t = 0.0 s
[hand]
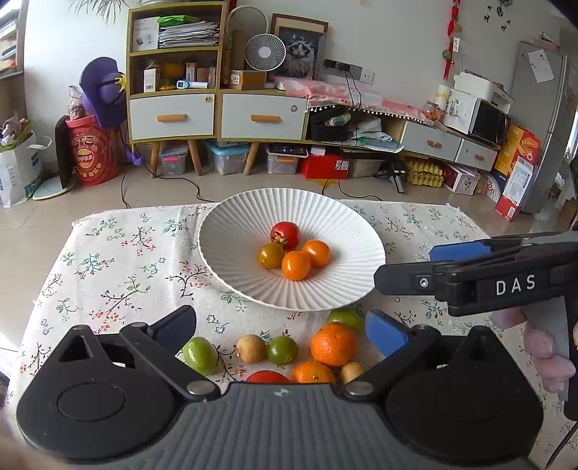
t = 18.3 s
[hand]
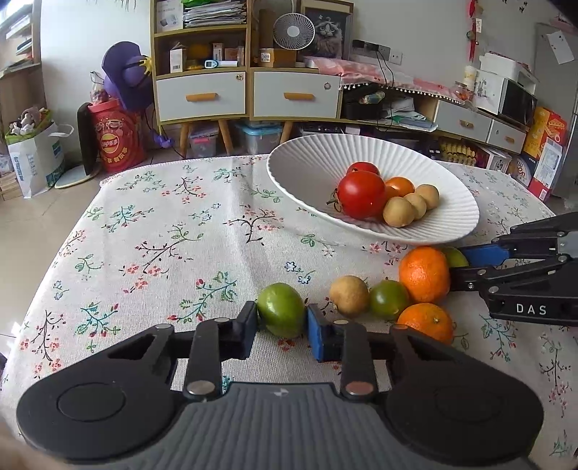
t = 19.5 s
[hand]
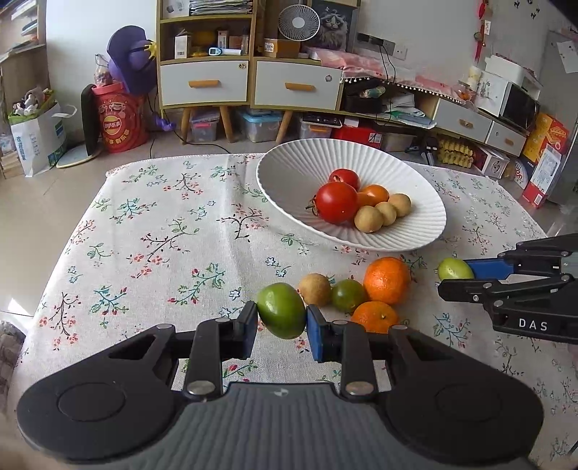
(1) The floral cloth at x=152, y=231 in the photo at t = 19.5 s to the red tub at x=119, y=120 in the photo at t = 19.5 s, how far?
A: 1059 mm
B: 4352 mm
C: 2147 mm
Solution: A
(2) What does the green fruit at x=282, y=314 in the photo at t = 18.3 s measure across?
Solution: 25 mm
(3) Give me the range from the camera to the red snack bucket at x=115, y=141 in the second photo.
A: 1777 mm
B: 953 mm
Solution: B
